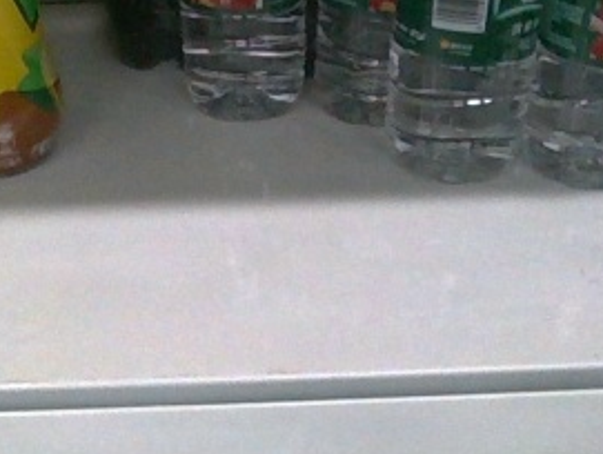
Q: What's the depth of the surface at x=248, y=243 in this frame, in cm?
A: About 37.3 centimeters.
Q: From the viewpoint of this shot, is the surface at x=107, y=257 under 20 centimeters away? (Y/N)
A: N.
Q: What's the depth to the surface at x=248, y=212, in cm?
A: The surface at x=248, y=212 sits about 39.3 centimeters away.
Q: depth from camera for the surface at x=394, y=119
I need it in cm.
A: Roughly 41.7 centimeters.
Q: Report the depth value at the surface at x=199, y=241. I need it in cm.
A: It's 37.4 centimeters away.
